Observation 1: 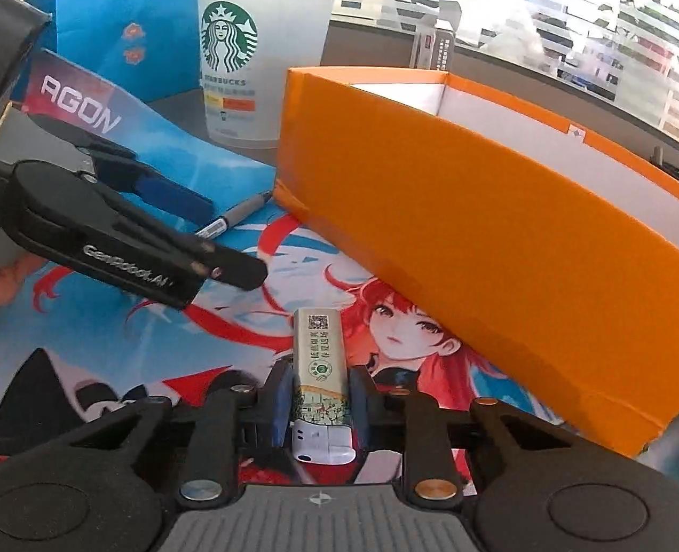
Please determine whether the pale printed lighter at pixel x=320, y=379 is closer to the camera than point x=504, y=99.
yes
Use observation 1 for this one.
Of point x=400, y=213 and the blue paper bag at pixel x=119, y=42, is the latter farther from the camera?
yes
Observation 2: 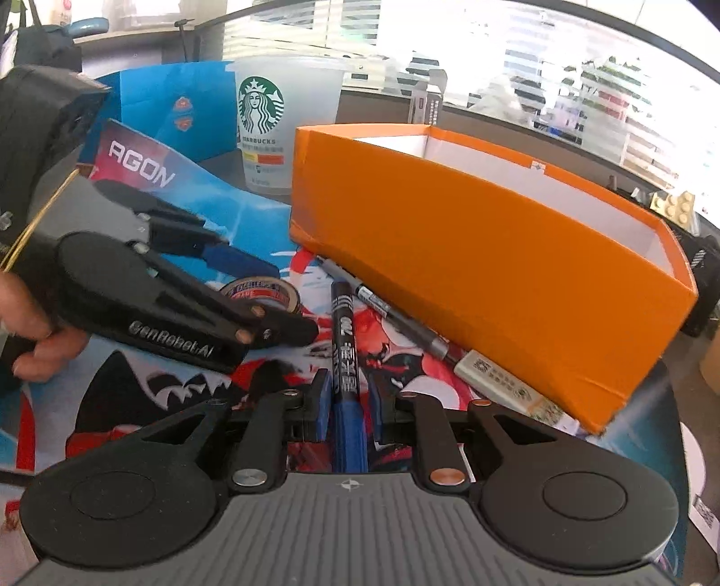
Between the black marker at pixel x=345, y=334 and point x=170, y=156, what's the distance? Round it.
16 inches
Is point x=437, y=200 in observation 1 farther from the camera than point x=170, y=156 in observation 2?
no
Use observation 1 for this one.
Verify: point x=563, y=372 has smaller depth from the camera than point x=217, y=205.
yes
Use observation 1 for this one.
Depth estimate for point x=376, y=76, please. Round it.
11 inches
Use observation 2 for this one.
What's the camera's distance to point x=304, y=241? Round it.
11 inches
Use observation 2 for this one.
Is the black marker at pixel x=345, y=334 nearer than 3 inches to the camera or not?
no
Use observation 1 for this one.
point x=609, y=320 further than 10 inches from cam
no
